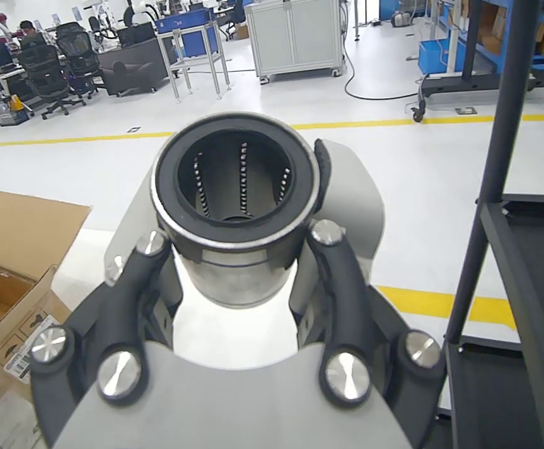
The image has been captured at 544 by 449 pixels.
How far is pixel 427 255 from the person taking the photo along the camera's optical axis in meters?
1.286

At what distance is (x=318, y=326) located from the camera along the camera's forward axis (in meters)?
0.083

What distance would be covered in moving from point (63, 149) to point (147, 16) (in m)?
2.046

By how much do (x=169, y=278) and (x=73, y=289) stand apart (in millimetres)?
637

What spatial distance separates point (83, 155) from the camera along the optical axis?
8.138 feet

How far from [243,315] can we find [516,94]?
0.461m

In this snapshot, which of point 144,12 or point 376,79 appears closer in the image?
point 376,79

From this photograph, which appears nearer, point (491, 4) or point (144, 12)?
point (491, 4)

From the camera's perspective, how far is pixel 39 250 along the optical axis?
407 millimetres

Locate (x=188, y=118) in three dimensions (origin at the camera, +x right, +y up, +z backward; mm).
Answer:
(-834, 998, -2737)

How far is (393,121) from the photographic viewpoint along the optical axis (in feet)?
6.943

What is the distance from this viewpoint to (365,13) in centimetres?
433.2

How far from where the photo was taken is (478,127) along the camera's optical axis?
1.904m

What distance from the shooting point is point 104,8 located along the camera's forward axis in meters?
3.287

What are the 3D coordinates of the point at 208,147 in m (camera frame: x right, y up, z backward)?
(-0.024, 0.027, -0.104)

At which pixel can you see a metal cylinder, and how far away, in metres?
(231,270), 0.092 metres

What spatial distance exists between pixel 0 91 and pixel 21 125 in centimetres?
57.9

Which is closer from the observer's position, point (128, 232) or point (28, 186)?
point (128, 232)
